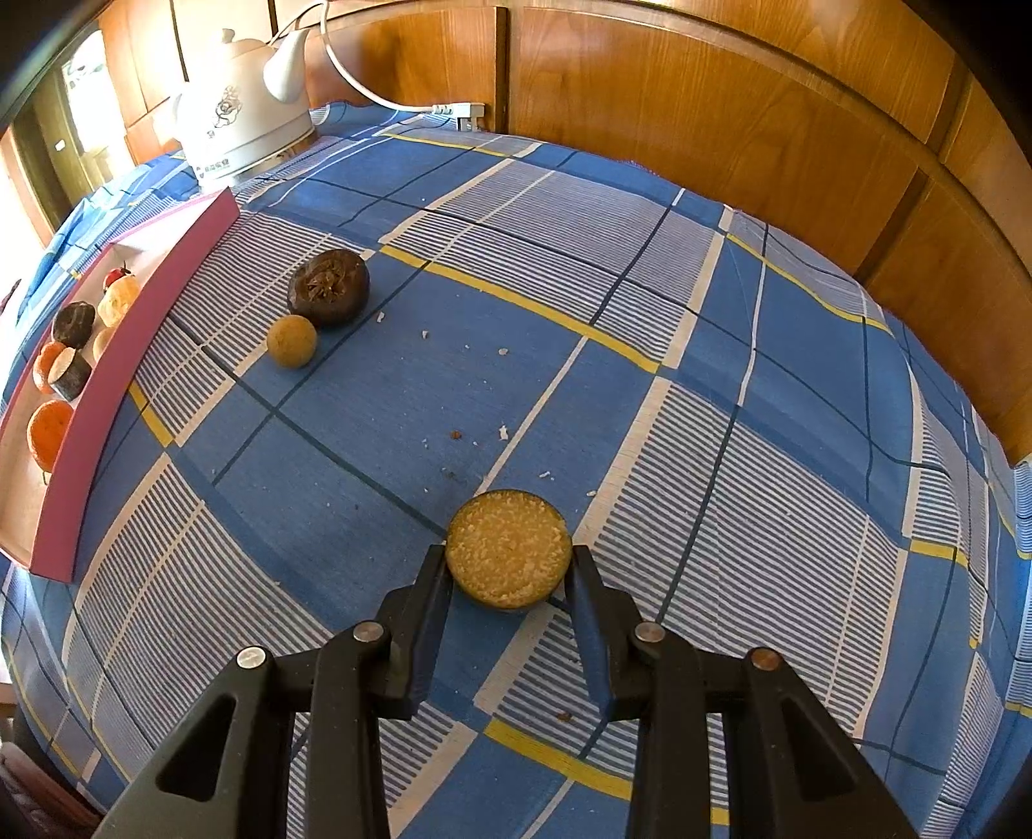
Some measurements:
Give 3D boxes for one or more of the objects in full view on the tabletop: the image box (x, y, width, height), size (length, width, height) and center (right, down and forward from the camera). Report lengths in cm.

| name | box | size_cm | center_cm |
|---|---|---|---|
| small brown ball | [266, 314, 51, 55] | [2.3, 1.7, 1.9] | [-9.7, -3.4, 15.3] |

